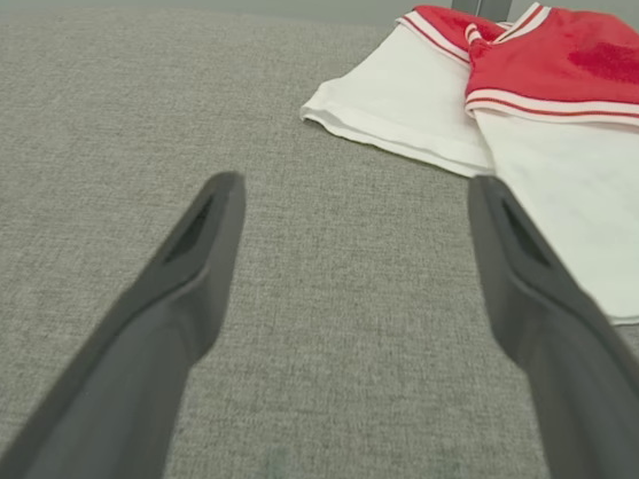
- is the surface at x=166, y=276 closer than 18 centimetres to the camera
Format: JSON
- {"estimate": true}
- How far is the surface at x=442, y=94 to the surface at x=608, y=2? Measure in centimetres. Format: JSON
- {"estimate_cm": 49.3}
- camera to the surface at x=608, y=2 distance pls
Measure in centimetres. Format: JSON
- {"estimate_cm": 63.1}
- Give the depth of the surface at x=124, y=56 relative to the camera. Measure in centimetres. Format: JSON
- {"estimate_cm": 32.2}
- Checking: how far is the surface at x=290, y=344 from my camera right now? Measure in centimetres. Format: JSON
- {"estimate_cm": 18.8}
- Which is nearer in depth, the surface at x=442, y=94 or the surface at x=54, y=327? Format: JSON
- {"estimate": "surface at x=54, y=327"}
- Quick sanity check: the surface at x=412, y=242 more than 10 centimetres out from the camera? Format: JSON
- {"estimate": true}
